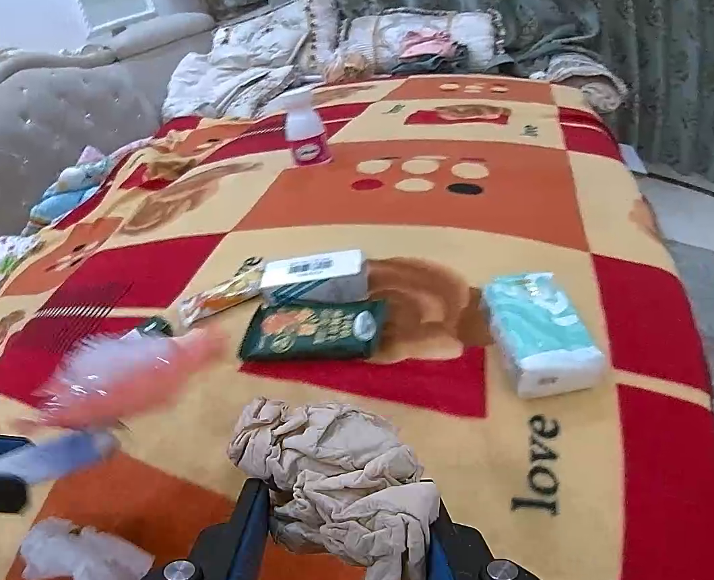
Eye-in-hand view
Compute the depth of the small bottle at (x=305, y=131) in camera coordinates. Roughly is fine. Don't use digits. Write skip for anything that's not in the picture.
twenty inches

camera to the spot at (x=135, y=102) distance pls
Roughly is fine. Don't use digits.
fifty-five inches

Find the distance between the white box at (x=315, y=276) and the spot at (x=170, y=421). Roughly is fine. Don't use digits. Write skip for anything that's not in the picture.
five inches

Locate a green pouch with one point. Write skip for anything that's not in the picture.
(x=315, y=330)

